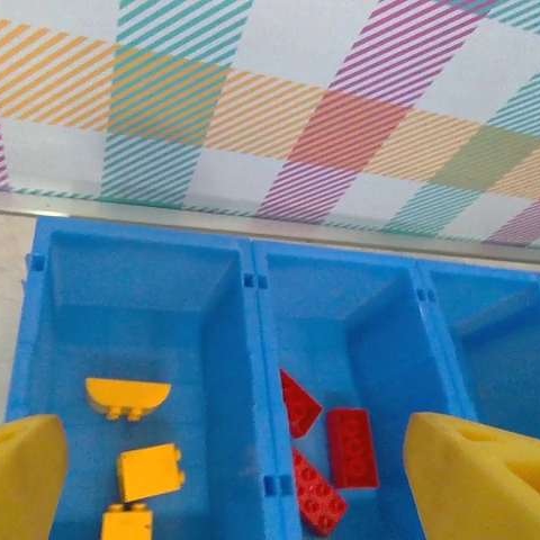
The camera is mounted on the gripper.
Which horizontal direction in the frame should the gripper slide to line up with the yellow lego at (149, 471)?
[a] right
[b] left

b

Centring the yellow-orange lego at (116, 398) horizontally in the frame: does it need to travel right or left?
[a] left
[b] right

b

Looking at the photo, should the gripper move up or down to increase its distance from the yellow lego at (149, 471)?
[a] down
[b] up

b

